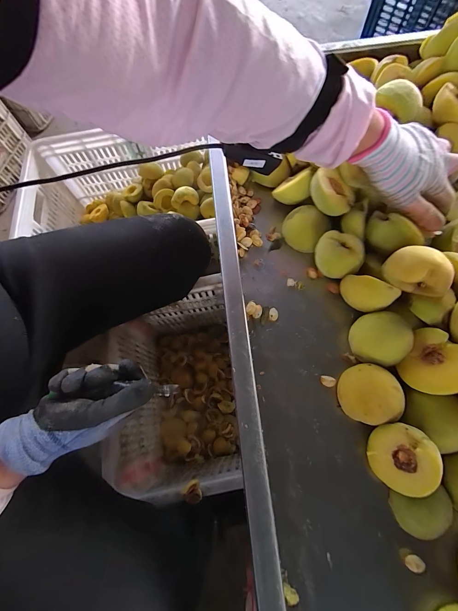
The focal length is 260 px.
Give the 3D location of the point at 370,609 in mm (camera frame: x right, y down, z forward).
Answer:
(130, 280, 243)

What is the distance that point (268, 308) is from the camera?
34.7 cm

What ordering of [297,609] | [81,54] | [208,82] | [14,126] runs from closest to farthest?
1. [81,54]
2. [208,82]
3. [297,609]
4. [14,126]

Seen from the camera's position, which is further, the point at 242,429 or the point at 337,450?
the point at 337,450

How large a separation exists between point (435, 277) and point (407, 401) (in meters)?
0.133

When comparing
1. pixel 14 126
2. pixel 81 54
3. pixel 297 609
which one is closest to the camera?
pixel 81 54

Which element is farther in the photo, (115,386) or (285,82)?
(115,386)

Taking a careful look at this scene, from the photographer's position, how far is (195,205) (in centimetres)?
67.0

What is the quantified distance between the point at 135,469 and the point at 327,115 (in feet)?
1.899

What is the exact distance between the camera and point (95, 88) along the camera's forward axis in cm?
16.8

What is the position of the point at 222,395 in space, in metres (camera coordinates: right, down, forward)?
(-0.015, 0.223, 0.657)

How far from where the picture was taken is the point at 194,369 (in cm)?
67.3

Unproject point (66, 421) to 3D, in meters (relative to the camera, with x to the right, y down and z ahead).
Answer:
(-0.155, 0.111, 0.253)

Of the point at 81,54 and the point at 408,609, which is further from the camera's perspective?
the point at 408,609

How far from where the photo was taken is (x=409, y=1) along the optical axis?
777 millimetres

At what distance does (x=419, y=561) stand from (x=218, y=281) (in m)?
0.439

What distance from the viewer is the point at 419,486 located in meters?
0.249

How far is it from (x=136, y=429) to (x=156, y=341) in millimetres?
272

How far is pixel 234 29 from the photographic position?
0.181 metres

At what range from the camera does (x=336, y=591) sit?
247mm

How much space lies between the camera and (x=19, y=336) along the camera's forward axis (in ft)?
1.083

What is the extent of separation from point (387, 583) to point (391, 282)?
0.294 m

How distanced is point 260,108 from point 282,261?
7.48 inches
